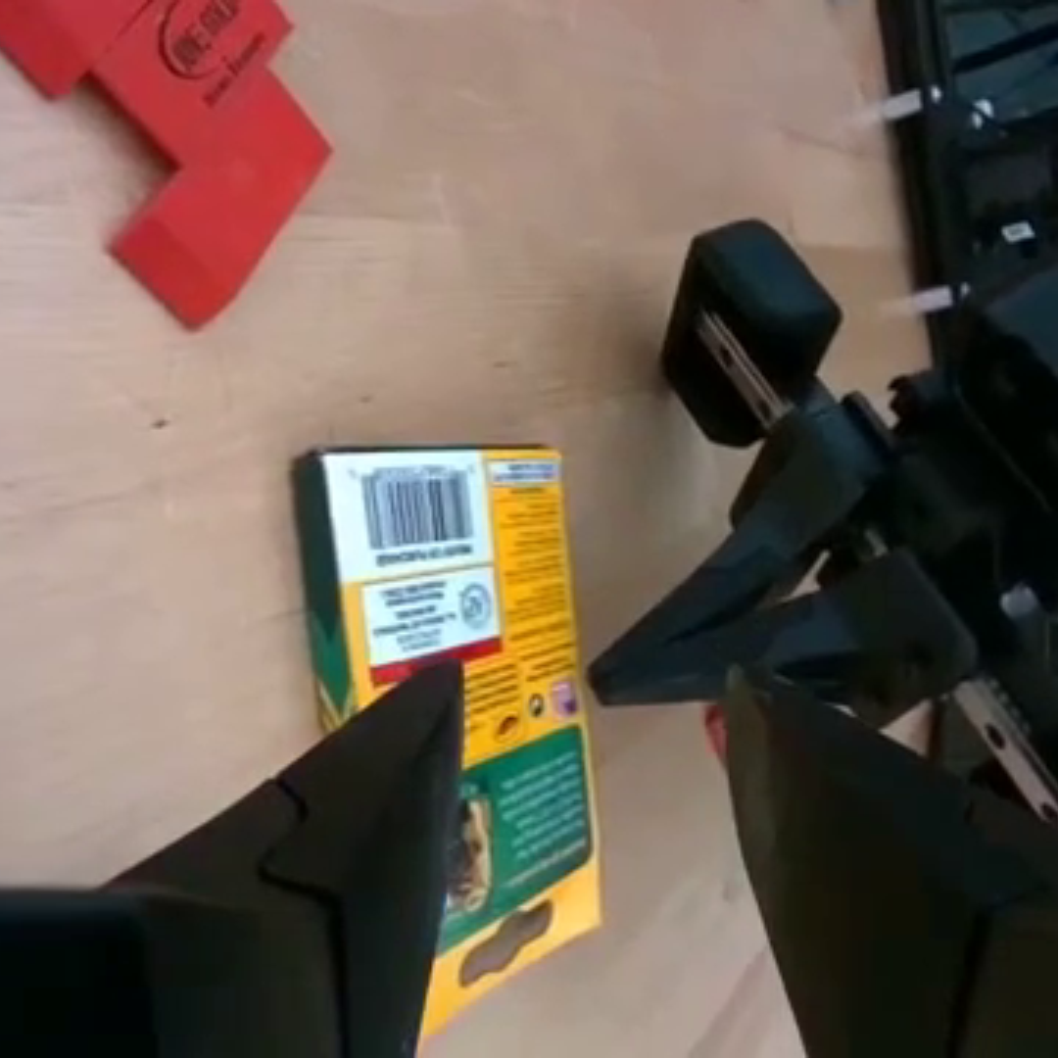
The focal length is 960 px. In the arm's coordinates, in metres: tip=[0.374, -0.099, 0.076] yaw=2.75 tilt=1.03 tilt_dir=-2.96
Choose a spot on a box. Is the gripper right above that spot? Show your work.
Box: at (430, 524)
Spot straight below the gripper: (170, 693)
Gap right in the picture ≈ 0.047 m
Gap up in the picture ≈ 0.032 m
Picture right, in the arm's axes = (cos(yaw), sin(yaw)) = (cos(2.75), sin(2.75)) = (-0.924, 0.382)
Picture up, in the arm's axes = (-sin(yaw), cos(yaw)) = (-0.382, -0.924)
Move = gap right × picture right + gap up × picture up = 0.047 × (-0.924, 0.382) + 0.032 × (-0.382, -0.924) = (-0.056, -0.012) m
Goal = tip + move = (0.374, -0.099) + (-0.056, -0.012) = (0.318, -0.111) m
Length of the move = √((-0.056)² + (-0.012)²) = 0.057 m
Lined up (within 0.02 m)? 0.057 ≥ 0.02, so no
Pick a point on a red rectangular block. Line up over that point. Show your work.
Red rectangular block: at (183, 63)
Spot straight below the gripper: (170, 693)
Gap right in the picture ≈ -0.008 m
Gap up in the picture ≈ 0.105 m
Picture right, in the arm's axes = (cos(yaw), sin(yaw)) = (cos(2.75), sin(2.75)) = (-0.924, 0.382)
Picture up, in the arm's axes = (-sin(yaw), cos(yaw)) = (-0.382, -0.924)
Move = gap right × picture right + gap up × picture up = -0.008 × (-0.924, 0.382) + 0.105 × (-0.382, -0.924) = (-0.033, -0.100) m
Goal = tip + move = (0.374, -0.099) + (-0.033, -0.100) = (0.341, -0.199) m
Length of the move = √((-0.033)² + (-0.100)²) = 0.105 m
Lined up before moving (within 0.02 m)? 0.105 ≥ 0.02, so no
